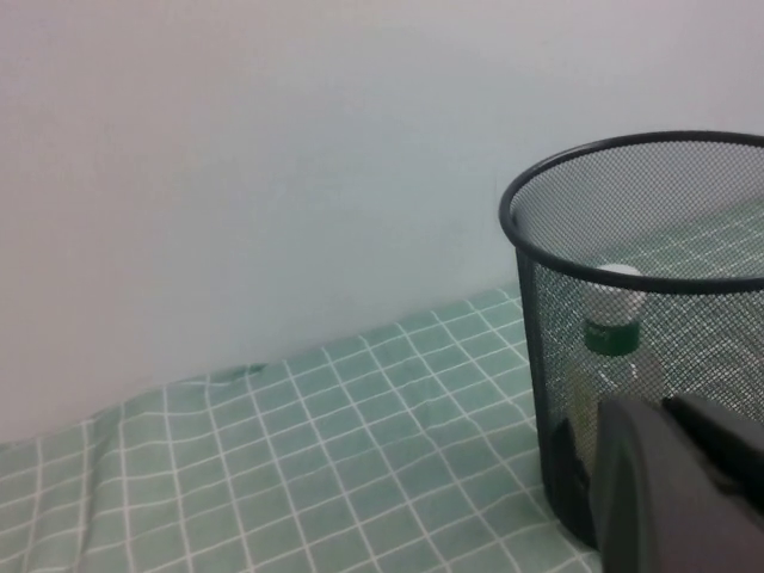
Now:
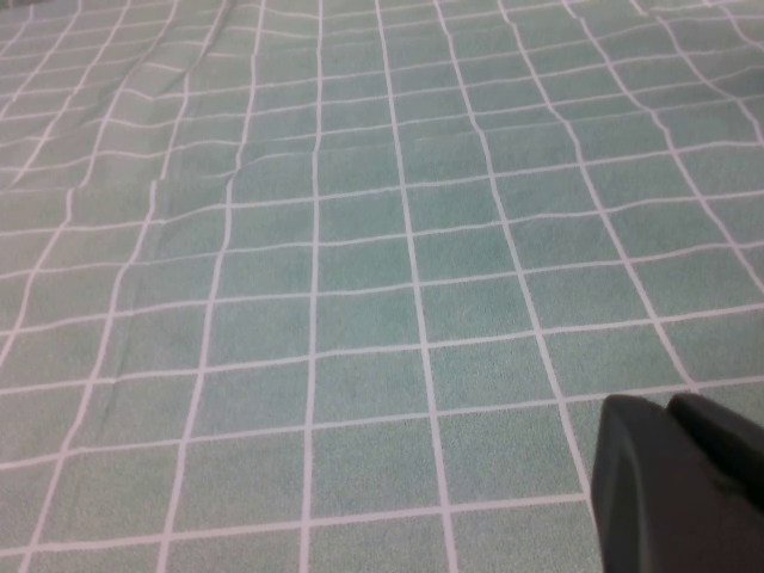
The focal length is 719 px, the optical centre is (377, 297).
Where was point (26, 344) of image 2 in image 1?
out of view
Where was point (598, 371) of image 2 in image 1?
out of view
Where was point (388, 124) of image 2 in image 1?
out of view
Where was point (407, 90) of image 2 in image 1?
[268, 557]
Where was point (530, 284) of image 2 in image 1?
out of view
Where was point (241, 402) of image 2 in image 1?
out of view
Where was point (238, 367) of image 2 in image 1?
out of view
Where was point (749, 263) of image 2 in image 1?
out of view
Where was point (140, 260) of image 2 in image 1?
out of view
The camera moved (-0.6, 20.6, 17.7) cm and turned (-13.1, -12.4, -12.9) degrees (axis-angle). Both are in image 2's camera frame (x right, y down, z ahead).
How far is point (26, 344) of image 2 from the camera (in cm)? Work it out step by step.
In image 1: out of view, so can't triangulate
Depth by eye ≈ 33.9 cm
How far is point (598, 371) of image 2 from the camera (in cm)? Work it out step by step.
In image 1: out of view, so can't triangulate
Depth by eye ≈ 28.4 cm
